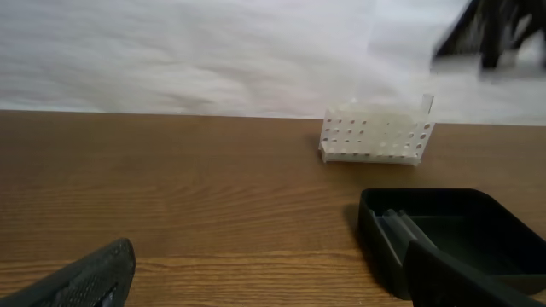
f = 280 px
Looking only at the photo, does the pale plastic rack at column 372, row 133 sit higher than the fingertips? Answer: yes
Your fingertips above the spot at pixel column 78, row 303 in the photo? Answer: yes
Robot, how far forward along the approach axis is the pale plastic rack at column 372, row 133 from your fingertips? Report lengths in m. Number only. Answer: 0.375
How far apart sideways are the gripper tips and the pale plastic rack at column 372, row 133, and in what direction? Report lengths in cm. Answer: right by 17.0
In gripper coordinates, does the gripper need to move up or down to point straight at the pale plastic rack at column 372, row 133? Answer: down
